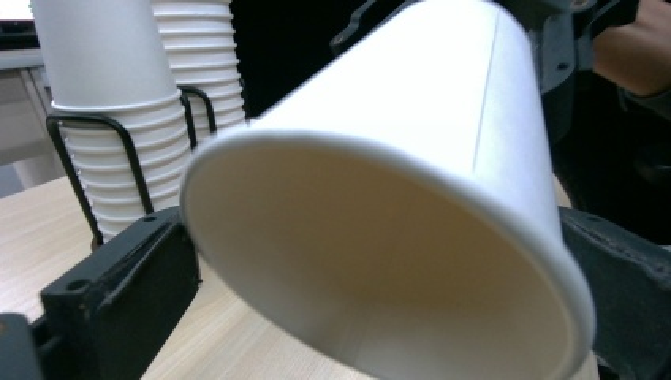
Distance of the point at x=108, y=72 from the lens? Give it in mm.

~227 mm

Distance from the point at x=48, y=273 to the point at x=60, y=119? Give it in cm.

~13.6 cm

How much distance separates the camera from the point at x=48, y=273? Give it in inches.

~11.1 in

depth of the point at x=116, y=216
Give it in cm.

~26.7 cm

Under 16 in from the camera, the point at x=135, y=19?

Yes

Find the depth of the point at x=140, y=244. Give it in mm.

~72 mm

